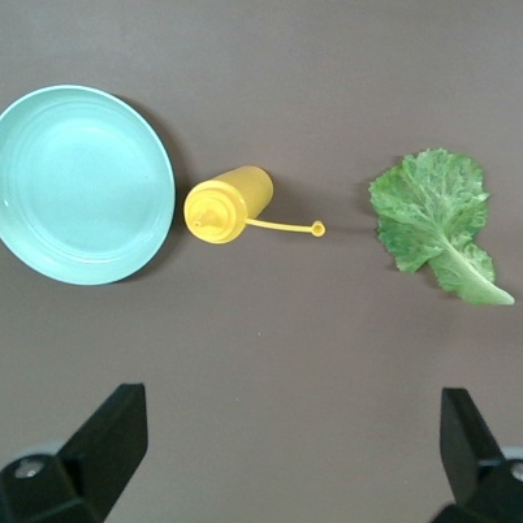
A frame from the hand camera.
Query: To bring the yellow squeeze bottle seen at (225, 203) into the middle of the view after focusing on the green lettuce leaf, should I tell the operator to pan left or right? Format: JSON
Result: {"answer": "left"}
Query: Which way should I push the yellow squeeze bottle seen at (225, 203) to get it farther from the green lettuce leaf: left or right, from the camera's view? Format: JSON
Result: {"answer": "left"}
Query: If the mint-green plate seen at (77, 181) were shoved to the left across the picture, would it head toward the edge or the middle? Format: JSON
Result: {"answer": "the edge"}
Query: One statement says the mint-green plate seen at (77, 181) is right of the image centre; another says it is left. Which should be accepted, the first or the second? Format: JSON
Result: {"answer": "the second"}
